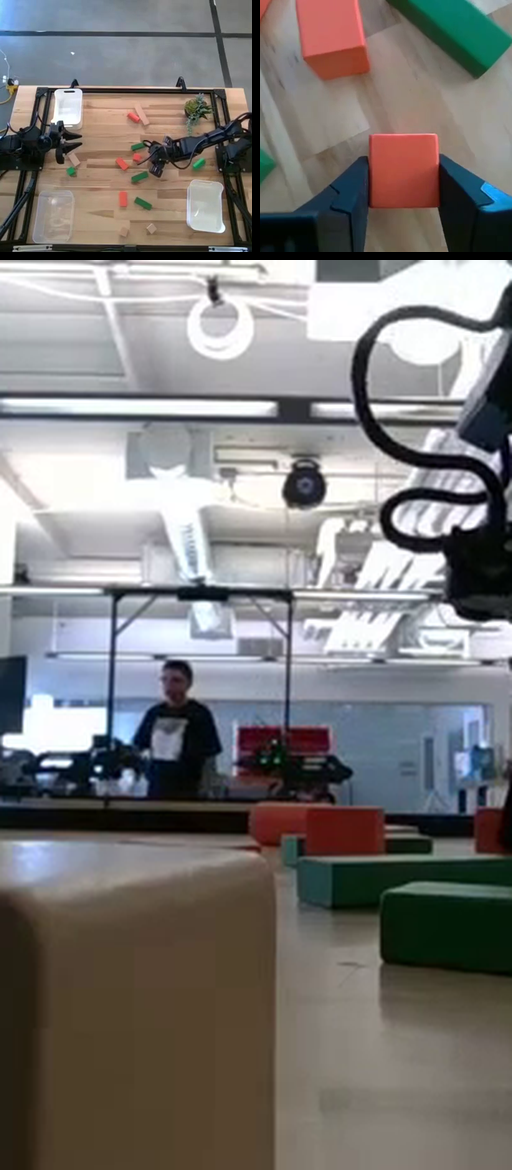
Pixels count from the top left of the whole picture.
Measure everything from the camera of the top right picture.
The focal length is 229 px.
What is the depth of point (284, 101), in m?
0.14
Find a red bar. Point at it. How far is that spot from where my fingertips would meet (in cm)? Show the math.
Where the fingertips would meet: at (401, 165), depth ≈ 10.9 cm
Red bar: at (330, 36), depth ≈ 10.6 cm
Forward = object depth - fingertip depth = 10.6 - 10.9 = -0.3 cm
Right of the fingertips ≈ -3.3 cm
Down from the fingertips ≈ -6.0 cm
Distance = √(forward² + right² + down²) = √((-0.3)² + (-3.3)² + (-6.0)²) = 6.9 cm
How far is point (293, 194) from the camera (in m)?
0.13
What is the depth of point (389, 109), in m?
0.13
